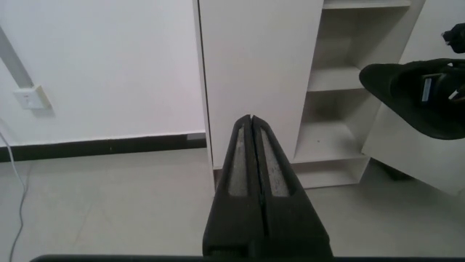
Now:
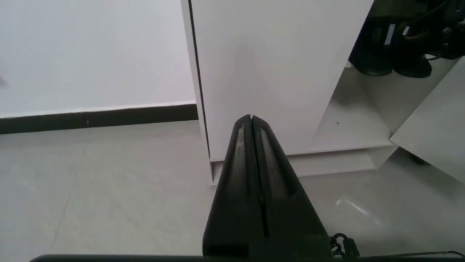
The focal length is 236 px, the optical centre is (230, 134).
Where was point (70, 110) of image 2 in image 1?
[99, 138]
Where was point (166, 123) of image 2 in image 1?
[176, 149]
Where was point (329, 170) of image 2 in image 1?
[315, 184]
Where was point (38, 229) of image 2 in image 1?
[64, 233]
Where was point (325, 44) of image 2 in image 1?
[292, 71]
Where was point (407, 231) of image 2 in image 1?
[387, 232]
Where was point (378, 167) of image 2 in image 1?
[358, 180]
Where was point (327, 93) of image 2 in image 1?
[299, 108]
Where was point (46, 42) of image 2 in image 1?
[94, 82]
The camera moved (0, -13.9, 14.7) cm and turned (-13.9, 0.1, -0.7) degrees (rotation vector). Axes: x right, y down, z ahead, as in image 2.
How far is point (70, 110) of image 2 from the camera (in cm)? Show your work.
Match in image 1: (99, 138)
Lens distortion: small
With the camera's turn undone = (99, 138) rotated by (13.9, -0.1, 0.7) degrees = (95, 78)
Shift in y = 78 - 110 = -32 px
Pixels from centre = 78 - 134 = -56 px
Depth = (focal length * move down - pixels from centre * move ahead) / shift = (236 * (-13.9) - (-56) * 14.7) / (-32) = (-3280.4 - (-823.2)) / (-32) = -2457.2 / (-32) = 76.8 cm
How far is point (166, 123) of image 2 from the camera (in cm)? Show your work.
Match in image 1: (176, 149)
Lens distortion: small
With the camera's turn undone = (176, 149) rotated by (13.9, -0.1, 0.7) degrees = (175, 91)
Shift in y = 91 - 123 = -32 px
Pixels from centre = 91 - 134 = -43 px
Depth = (focal length * move down - pixels from centre * move ahead) / shift = (236 * (-13.9) - (-43) * 14.7) / (-32) = (-3280.4 - (-632.1)) / (-32) = -2648.3 / (-32) = 82.8 cm
